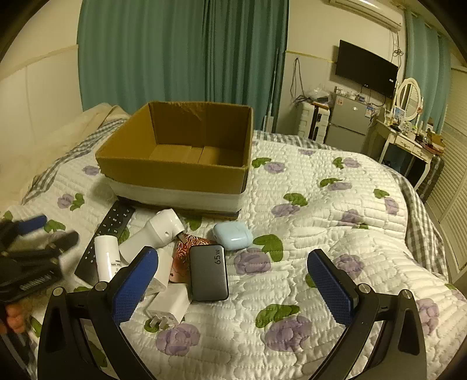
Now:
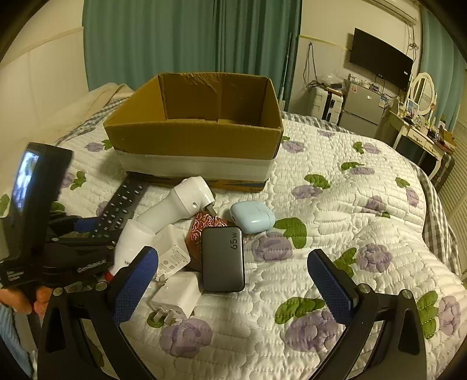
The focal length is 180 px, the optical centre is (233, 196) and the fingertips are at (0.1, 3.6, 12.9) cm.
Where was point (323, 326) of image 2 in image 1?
[298, 329]
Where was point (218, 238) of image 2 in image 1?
[204, 254]
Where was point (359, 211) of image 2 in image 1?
[335, 225]
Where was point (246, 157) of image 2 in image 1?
[218, 192]
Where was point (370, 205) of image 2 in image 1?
[346, 218]
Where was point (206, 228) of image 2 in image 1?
[192, 247]
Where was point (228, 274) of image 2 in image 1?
[213, 285]
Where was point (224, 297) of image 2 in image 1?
[210, 305]
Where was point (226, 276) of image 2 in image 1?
[212, 287]
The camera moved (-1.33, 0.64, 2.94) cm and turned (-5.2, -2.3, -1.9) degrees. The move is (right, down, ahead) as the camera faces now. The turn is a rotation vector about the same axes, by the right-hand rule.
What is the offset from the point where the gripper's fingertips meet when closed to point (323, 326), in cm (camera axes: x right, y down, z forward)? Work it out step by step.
Same point in image 1: (298, 329)
Lens distortion: too large to triangulate
Depth by eye ≈ 11.2 cm
Right of the camera ≈ 7.9 cm
Down from the camera ≈ 11.4 cm
Offset = (right, down, depth) - fingertips = (7.9, 11.4, 11.2) - (0.1, 3.6, 12.9) = (7.8, 7.8, -1.7) cm
If I closed now, would that point be between the fingertips? no
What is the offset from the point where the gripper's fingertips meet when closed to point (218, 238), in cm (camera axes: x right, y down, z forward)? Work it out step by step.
Same point in image 1: (204, 254)
Lens distortion: small
With the camera's turn undone = (204, 254) rotated by (5.2, 2.3, 1.9) degrees = (210, 235)
Disparity in x = 210 - 218 = -8 px, too small to triangulate
Depth by eye ≈ 17.1 cm
Right of the camera = (x - centre x) * depth / focal length = (218 - 233) * 17.1 / 180 = -1.4 cm
Down from the camera = (y - centre y) * depth / focal length = (238 - 196) * 17.1 / 180 = 4.0 cm
Offset = (right, down, depth) - fingertips = (-1.4, 4.0, 17.1) - (0.1, 3.6, 12.9) = (-1.5, 0.4, 4.2) cm
If I closed now, would that point be between the fingertips? no
